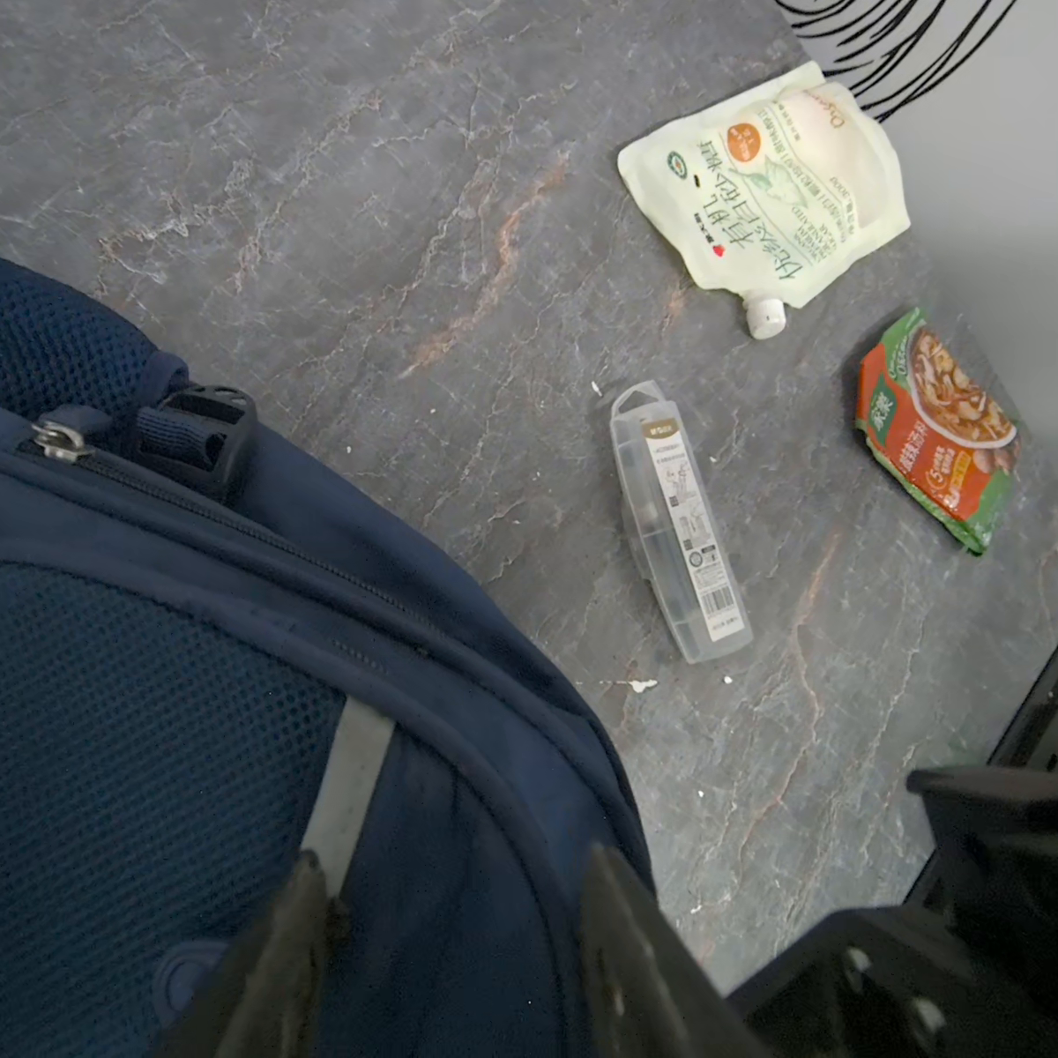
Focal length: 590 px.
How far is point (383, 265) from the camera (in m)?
0.30
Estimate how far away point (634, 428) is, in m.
0.31
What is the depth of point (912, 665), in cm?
36.9
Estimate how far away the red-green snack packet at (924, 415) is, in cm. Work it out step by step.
True size ≈ 13.5 cm
Edge pixels: (871, 350), (1002, 510)
Apparent size = √((1002 − 871)² + (510 − 350)²) = 207 px
Depth = focal length × true size / apparent size = 590 × 13.5 / 207 = 38.5 cm
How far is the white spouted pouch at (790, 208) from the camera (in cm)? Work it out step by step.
True size ≈ 13.6 cm
Edge pixels: (714, 105), (839, 274)
Apparent size = √((839 − 714)² + (274 − 105)²) = 210 px
Depth = focal length × true size / apparent size = 590 × 13.6 / 210 = 38.2 cm
